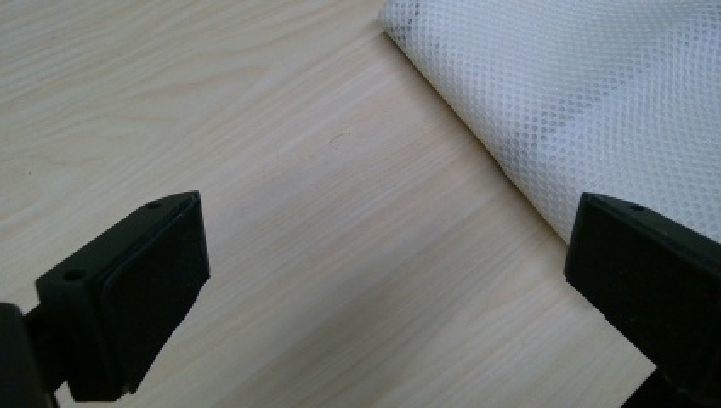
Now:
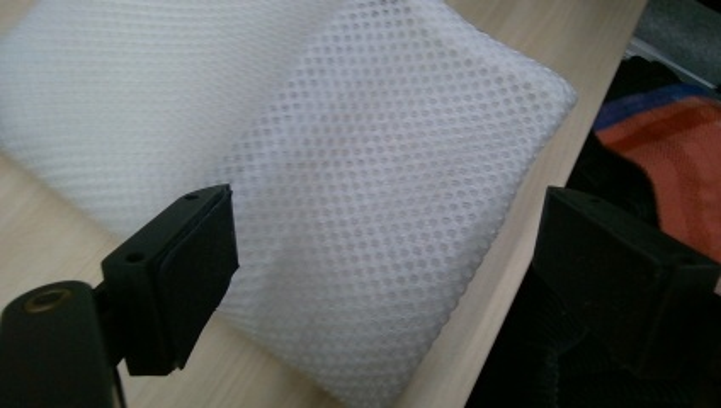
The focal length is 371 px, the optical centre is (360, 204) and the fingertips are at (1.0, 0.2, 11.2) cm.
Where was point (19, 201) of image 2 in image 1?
[389, 77]
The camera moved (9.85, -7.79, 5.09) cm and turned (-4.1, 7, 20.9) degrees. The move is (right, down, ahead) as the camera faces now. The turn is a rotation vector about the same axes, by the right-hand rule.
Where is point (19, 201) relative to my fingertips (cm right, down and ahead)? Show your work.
In image 1: (389, 77)
Lens distortion: small
With the camera's turn undone = (389, 77) rotated by (4.1, -7, -20.9) degrees = (291, 53)
Shift in x = 291 − 19 = 272 px
Pixels from centre = 291 − 360 = -69 px
Depth = (focal length × move right − pixels from centre × move ahead) ÷ shift = (371 × 9.85 − (-69) × 5.09) ÷ 272 = (3654.35 − (-351.21)) ÷ 272 = 4005.56 ÷ 272 = 14.7 cm
Right of the camera ≈ -13.7 cm
Down from the camera ≈ -0.1 cm
From the fingertips = (right, down, depth) − fingertips = (-13.7, -0.1, 14.7) − (1.0, 0.2, 11.2) = (-14.7, -0.3, 3.5) cm
Between the fingers? no
